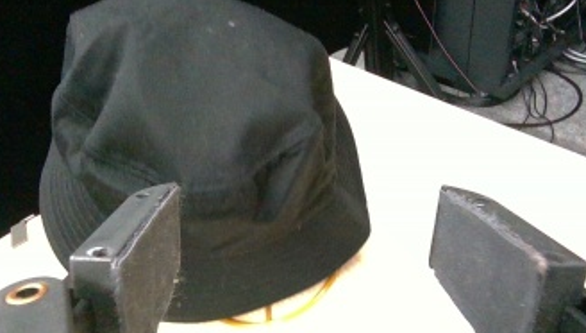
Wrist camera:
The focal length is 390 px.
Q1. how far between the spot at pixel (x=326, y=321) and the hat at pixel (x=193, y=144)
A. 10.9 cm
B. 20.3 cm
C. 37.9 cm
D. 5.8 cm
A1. B. 20.3 cm

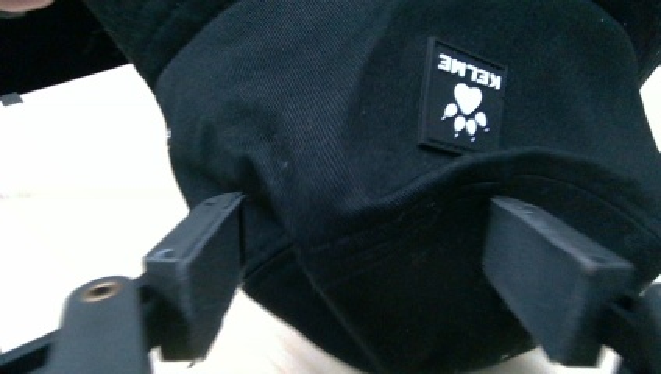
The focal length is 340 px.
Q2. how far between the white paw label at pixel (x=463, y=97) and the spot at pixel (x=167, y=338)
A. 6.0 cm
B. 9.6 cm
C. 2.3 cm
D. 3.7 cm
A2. B. 9.6 cm

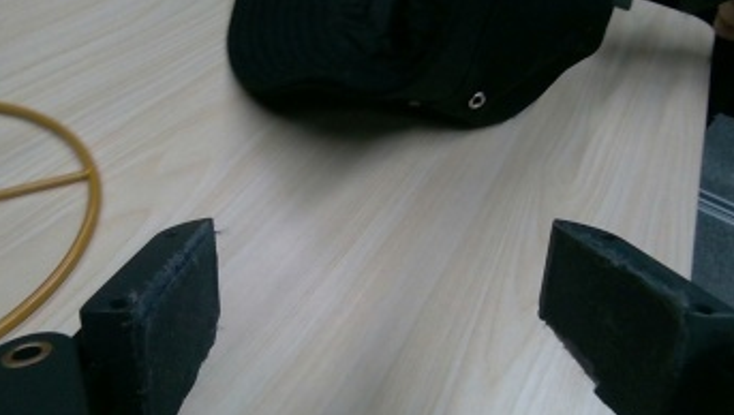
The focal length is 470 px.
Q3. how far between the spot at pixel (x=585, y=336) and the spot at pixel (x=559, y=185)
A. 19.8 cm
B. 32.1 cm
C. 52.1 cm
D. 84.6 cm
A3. A. 19.8 cm

